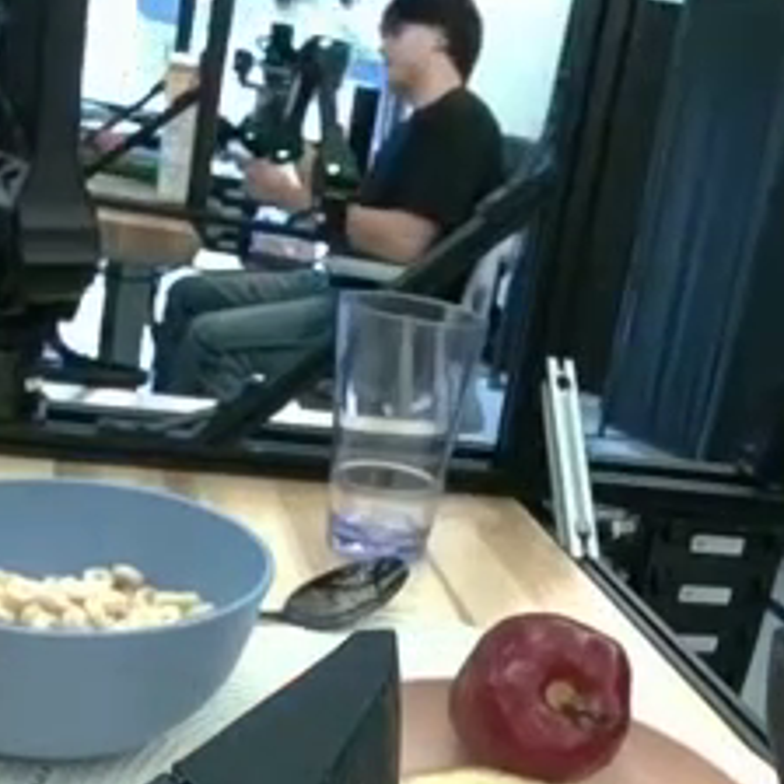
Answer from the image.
[request] Test: the fruit width greater than 5 cm?
[reply] Yes.
[request] depth check: the dark spoon vs the fruit, which is farther
[reply] The dark spoon.
[request] Give me the range from the camera to the blue bowl.
[reply] 37.8 cm.
